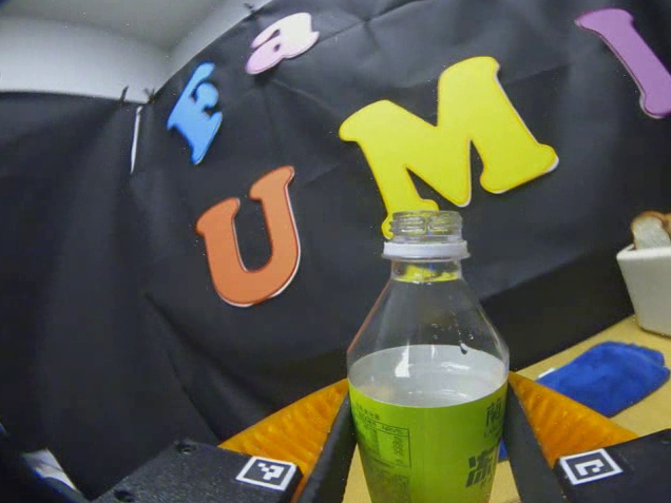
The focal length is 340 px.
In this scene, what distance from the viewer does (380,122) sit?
56.3 cm

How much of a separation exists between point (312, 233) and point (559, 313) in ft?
1.496

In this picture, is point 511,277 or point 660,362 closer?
point 660,362

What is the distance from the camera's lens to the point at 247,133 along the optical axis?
726mm

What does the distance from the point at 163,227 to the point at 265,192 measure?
339 millimetres

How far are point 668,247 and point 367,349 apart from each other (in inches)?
16.87

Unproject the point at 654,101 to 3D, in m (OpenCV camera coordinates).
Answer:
(0.538, -0.308, 0.332)

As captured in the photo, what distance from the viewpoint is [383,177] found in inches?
22.01

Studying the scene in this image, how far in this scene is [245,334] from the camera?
67.6cm

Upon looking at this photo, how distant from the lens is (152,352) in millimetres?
726

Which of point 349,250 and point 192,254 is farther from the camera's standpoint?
point 192,254

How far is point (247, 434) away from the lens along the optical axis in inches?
3.59

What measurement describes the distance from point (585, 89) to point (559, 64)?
0.244ft

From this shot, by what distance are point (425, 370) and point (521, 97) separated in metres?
0.577

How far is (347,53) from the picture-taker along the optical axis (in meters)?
0.612

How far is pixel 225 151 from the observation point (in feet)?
2.469

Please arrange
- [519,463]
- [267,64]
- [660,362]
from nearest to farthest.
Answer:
1. [519,463]
2. [660,362]
3. [267,64]

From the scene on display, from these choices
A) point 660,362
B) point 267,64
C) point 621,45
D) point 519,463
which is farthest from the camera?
point 267,64

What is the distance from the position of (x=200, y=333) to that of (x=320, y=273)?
0.363 meters

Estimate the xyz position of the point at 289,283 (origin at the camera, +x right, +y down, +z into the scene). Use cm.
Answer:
(-8.9, 6.7, 63.4)

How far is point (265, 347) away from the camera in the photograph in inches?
25.77

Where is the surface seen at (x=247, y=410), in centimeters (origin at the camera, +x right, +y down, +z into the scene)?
(-23.0, 41.6, 69.7)

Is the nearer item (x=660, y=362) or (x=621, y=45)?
(x=660, y=362)
